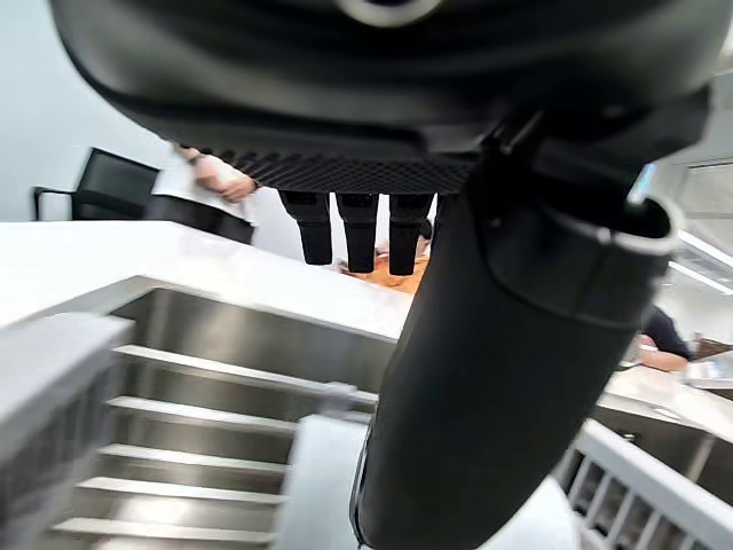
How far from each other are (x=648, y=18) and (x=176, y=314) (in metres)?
0.358

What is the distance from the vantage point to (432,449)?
0.210 ft

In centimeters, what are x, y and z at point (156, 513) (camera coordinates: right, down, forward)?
(-12.9, 12.9, 19.2)

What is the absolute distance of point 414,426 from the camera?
0.213 ft

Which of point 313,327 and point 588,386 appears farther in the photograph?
point 313,327

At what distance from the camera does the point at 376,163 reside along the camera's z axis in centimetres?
6.1

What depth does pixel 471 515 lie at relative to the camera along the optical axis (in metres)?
0.068

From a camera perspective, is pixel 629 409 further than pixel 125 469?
Yes

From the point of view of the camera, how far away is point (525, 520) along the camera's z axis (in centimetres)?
15.2

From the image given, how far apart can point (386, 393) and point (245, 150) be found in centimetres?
5.5

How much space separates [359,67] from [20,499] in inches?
7.20

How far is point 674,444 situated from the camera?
0.466 m

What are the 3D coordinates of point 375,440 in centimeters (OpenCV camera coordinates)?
(-0.2, 3.5, 7.9)

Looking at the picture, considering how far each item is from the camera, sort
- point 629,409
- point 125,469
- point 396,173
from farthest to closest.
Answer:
point 629,409 > point 125,469 > point 396,173

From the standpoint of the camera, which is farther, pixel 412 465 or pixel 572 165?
pixel 412 465

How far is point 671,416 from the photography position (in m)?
0.491

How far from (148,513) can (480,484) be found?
0.218 meters

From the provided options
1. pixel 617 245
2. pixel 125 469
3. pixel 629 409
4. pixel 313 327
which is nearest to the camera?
pixel 617 245

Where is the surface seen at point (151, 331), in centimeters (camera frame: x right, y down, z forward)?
(-19.9, 3.7, 29.3)

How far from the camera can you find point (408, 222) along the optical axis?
14.2 cm

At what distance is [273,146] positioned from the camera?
0.053 meters

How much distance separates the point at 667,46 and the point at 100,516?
10.79 inches
